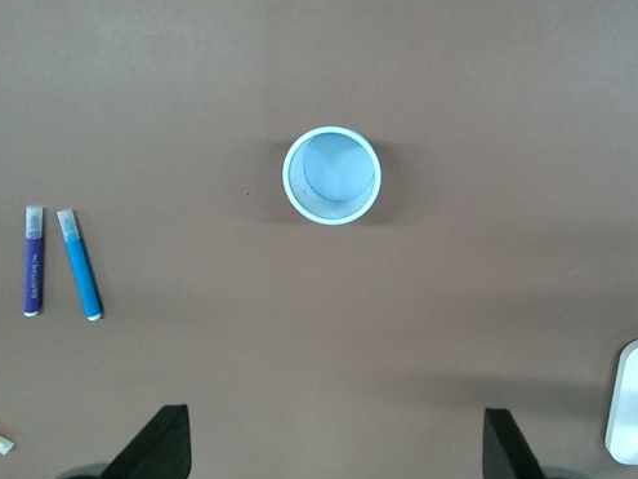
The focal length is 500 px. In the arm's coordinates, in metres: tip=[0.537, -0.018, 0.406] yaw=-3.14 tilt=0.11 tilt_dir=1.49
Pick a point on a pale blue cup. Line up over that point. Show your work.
Pale blue cup: pixel (331, 176)
Where the gripper would land: (365, 211)
Offset right in the image ~ -0.036 m
Offset up in the image ~ 0.040 m
Image right, in the arm's axes = (cos(yaw), sin(yaw)) = (cos(-3.14), sin(-3.14)) = (-1.000, -0.002)
Image up, in the arm's axes = (-sin(yaw), cos(yaw)) = (0.002, -1.000)
Move = offset right * image right + offset up * image up = -0.036 * (-1.000, -0.002) + 0.040 * (0.002, -1.000) = (0.036, -0.040) m
Goal = tip + move = (0.537, -0.018) + (0.036, -0.040) = (0.573, -0.058) m
Distance to move = sqrt(0.036**2 + (-0.040)**2) = 0.054 m
Lined up already (within 0.02 m)? 0.054 >= 0.02, so no
